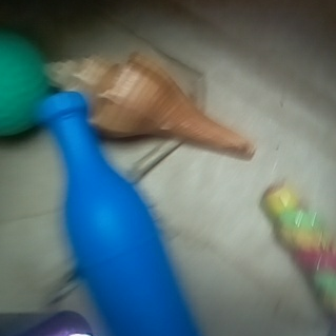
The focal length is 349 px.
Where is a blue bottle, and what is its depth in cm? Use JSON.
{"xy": [120, 270], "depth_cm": 11.7}
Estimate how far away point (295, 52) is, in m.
0.150
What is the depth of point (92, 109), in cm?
12.3
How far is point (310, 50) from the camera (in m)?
0.150
